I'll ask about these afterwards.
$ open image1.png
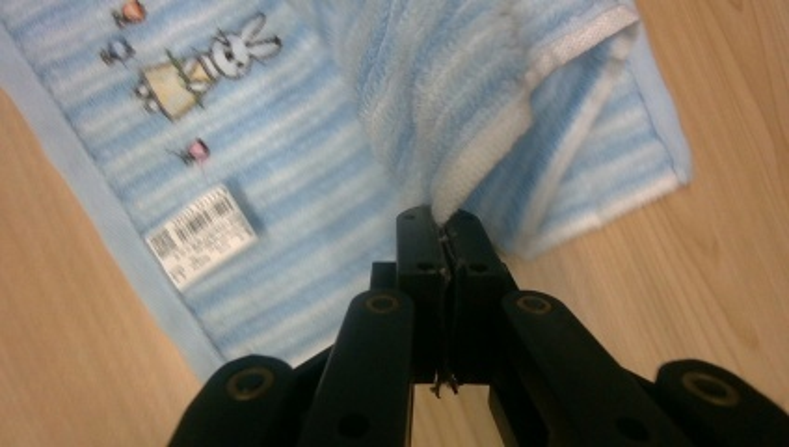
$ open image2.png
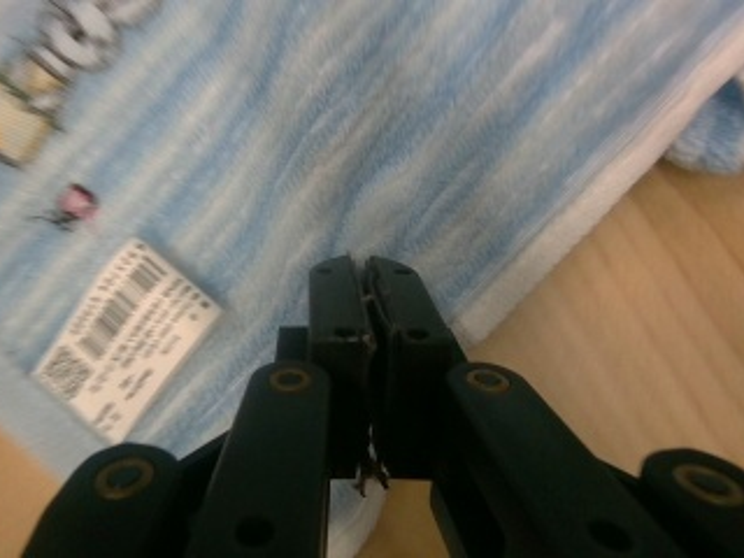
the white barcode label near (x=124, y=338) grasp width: 26 mm
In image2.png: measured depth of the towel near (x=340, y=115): 111 mm
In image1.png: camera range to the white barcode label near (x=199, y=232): 162 mm
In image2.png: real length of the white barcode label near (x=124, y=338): 37 mm
